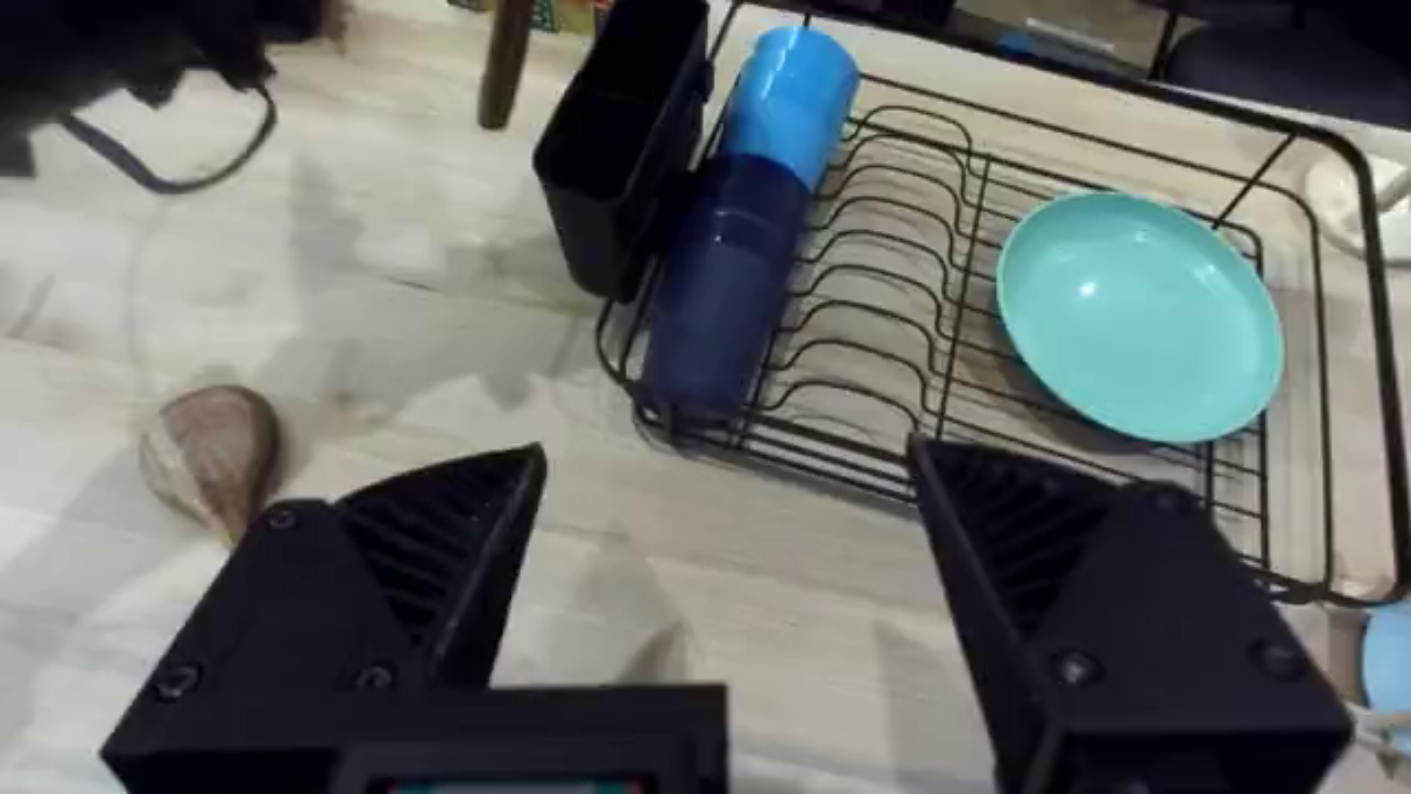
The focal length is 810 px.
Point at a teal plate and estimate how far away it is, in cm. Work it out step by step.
Pixel: (1140, 314)
Opposite edges: (1009, 239), (1271, 396)
Span in the image = sqrt((1271 - 1009)**2 + (396 - 239)**2) = 305 px
Physical span ~ 17.6 cm
Depth = focal length * physical span / span in the image = 810 * 17.6 / 305 = 46.7 cm
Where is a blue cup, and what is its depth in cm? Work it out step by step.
Pixel: (777, 100)
Opposite edges: (740, 75), (843, 124)
Span in the image = sqrt((843 - 740)**2 + (124 - 75)**2) = 114 px
Physical span ~ 7.0 cm
Depth = focal length * physical span / span in the image = 810 * 7.0 / 114 = 49.7 cm
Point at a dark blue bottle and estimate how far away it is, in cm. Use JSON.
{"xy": [717, 290], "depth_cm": 42.2}
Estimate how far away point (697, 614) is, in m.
0.432
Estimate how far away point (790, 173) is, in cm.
45.7
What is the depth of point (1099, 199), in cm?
52.1
